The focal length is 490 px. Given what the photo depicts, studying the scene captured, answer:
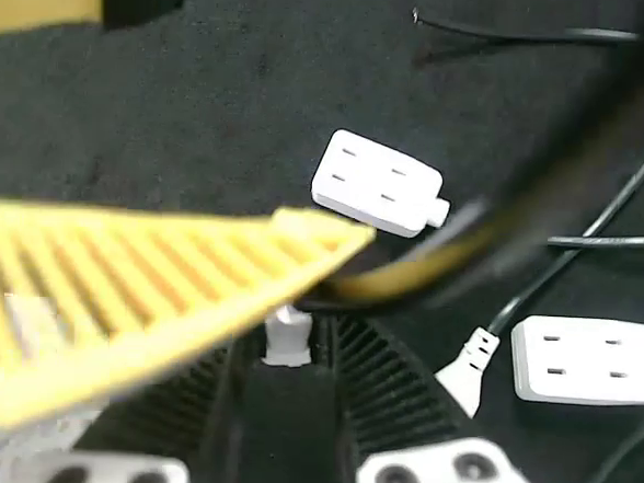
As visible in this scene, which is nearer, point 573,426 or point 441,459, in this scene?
point 441,459

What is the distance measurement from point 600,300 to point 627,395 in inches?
1.52

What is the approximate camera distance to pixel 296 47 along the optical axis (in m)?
0.230

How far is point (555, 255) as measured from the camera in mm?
200

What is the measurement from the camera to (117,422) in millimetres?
85

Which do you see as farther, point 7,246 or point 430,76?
point 430,76

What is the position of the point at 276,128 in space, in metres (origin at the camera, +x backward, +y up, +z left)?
(-0.223, 0.051, 0.020)

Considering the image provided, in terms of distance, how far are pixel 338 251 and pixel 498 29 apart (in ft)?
0.617

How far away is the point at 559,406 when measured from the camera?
0.189 meters

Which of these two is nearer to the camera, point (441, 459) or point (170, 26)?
point (441, 459)

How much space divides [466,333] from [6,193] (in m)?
0.215

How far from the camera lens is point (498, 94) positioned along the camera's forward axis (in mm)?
216

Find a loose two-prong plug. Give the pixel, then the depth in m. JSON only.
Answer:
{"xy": [462, 374], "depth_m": 0.194}

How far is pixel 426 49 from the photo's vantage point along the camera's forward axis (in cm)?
22.2

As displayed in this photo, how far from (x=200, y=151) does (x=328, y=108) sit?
0.198 ft

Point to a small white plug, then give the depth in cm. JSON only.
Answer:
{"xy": [288, 338], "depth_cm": 12.7}

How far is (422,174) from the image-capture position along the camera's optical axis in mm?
203

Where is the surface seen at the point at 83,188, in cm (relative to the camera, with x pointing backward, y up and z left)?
(-22.8, 2.4, 10.8)

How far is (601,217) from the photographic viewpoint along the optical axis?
202mm
